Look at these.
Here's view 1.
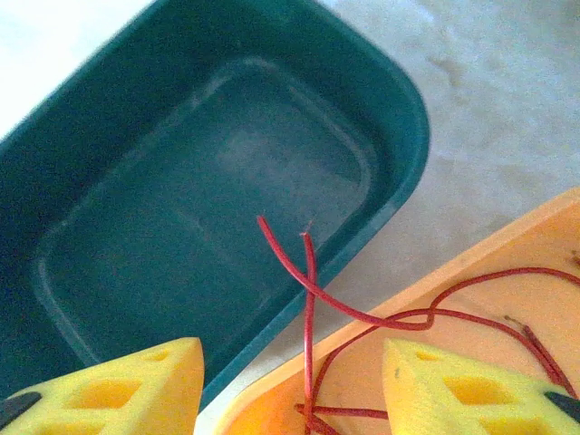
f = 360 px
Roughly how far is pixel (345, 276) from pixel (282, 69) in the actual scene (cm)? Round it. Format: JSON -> {"answer_cm": 14}
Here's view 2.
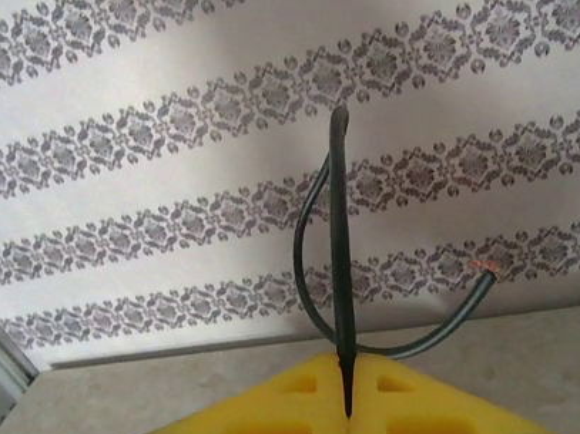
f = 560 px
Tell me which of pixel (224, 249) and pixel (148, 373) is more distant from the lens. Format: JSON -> {"answer": "pixel (148, 373)"}
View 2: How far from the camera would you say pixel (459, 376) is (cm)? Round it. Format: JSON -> {"answer_cm": 62}
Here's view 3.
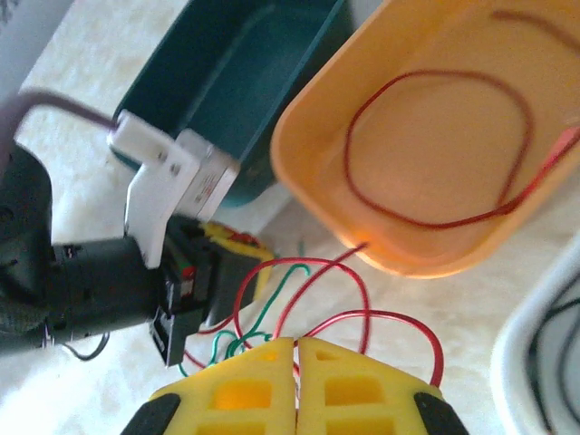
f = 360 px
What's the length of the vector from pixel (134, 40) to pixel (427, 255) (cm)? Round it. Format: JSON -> {"answer_cm": 47}
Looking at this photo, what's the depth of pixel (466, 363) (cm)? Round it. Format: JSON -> {"answer_cm": 22}
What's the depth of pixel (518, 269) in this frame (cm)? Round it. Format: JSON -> {"answer_cm": 23}
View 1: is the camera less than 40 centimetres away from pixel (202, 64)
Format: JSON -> {"answer": true}
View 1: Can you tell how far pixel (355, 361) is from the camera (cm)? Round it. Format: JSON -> {"answer_cm": 20}
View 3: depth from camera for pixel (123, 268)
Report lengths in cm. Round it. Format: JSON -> {"answer_cm": 20}
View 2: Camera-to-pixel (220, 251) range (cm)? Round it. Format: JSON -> {"answer_cm": 75}
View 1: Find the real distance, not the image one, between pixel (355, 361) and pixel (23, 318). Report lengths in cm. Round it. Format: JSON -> {"answer_cm": 19}
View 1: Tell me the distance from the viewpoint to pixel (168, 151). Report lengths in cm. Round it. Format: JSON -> {"answer_cm": 24}
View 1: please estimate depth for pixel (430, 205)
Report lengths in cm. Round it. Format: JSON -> {"answer_cm": 22}
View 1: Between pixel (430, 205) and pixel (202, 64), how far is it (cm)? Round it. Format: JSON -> {"answer_cm": 17}
